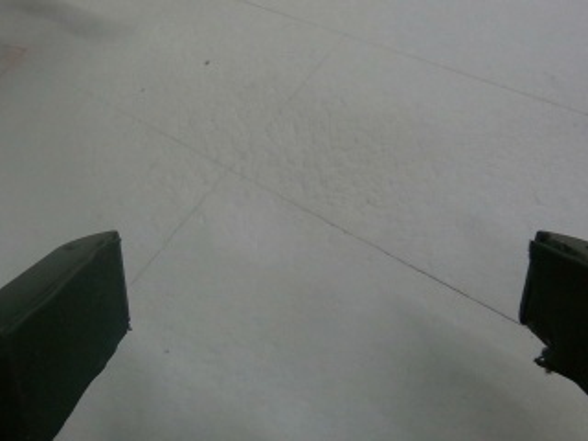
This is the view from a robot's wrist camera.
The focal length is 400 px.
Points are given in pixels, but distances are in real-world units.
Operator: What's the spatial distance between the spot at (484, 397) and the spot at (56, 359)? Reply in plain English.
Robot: A string stretched from the spot at (484, 397) to the spot at (56, 359) would measure 116 millimeters.
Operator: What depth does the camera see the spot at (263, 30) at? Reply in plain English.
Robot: The estimated depth of the spot at (263, 30) from the camera is 203 millimeters.
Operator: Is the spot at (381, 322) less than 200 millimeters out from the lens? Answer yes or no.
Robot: yes
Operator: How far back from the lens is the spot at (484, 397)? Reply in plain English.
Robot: The spot at (484, 397) has a depth from the camera of 120 millimeters.
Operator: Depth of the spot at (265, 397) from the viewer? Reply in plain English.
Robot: From where the picture was taken, the spot at (265, 397) is about 125 millimeters away.
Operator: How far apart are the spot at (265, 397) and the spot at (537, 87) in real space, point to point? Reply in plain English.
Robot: A string stretched from the spot at (265, 397) to the spot at (537, 87) would measure 167 millimeters.
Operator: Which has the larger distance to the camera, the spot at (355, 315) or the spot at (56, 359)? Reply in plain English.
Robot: Comparing the spot at (355, 315) with the spot at (56, 359), the object at greater depth is the spot at (355, 315).
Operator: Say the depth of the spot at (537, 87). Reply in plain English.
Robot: Seen from the camera, the spot at (537, 87) lies at a depth of 172 millimeters.
